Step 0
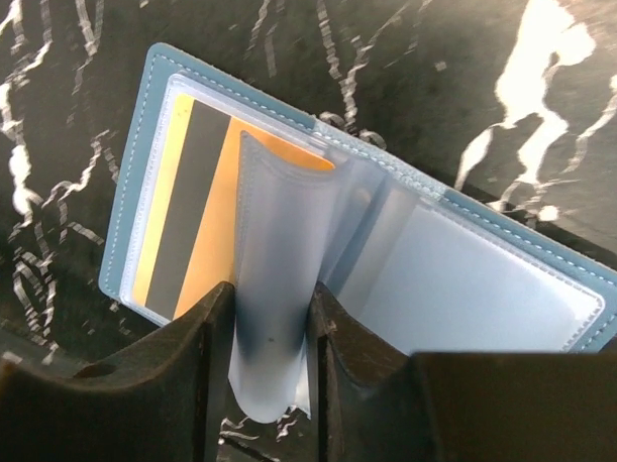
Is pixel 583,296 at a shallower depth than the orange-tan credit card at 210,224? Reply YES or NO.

YES

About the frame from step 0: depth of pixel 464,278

Approximately 13.3cm.

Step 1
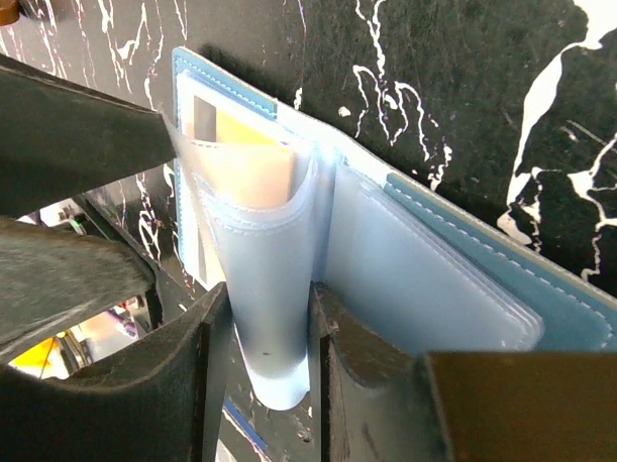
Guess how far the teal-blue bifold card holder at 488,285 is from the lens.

Its depth is about 9.2cm.

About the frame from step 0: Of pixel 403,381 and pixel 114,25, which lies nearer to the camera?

Should be pixel 403,381.

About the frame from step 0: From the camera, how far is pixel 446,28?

11.6cm or so.

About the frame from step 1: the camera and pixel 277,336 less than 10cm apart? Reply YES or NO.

NO

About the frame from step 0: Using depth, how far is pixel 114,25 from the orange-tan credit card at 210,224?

approx 7.2cm

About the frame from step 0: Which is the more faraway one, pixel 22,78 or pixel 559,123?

Looks like pixel 22,78.

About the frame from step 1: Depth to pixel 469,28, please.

About 8.6cm from the camera.

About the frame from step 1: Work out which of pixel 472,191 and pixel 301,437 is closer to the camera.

Pretty sure it's pixel 472,191.

